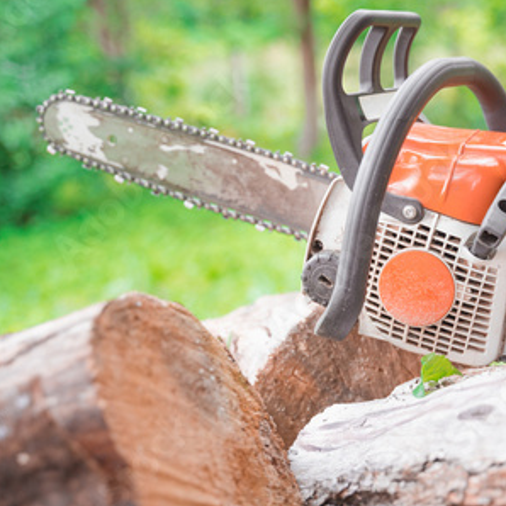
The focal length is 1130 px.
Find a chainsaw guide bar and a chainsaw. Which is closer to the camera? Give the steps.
Chainsaw guide bar: at (185, 162), depth ≈ 116.3 cm
Chainsaw: at (404, 204), depth ≈ 98.4 cm
Compare the depths: 98.4 < 116.3
Answer: chainsaw
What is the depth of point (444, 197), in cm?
98.6
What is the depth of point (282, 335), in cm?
115.4
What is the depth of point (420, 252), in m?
0.978
